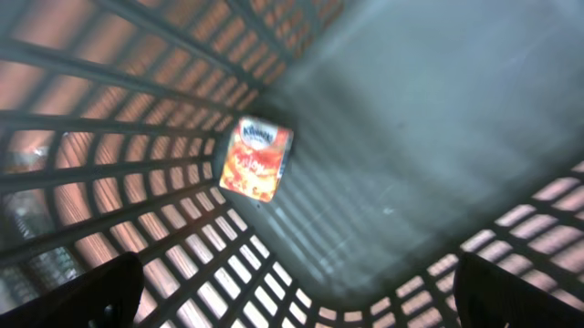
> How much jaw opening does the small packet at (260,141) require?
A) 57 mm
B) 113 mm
A
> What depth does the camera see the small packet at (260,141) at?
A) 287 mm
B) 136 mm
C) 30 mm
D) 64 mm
A
